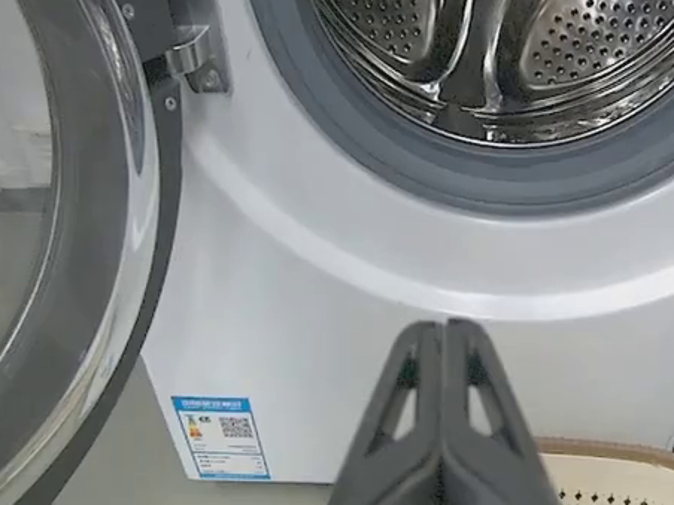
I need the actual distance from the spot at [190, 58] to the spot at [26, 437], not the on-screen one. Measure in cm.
About 24.0 cm, straight-line.
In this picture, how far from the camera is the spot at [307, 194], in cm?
Approximately 53.2 cm.
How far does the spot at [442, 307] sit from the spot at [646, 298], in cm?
Estimated: 15.1 cm.
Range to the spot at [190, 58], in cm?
46.2 cm.
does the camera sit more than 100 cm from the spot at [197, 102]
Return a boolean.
false
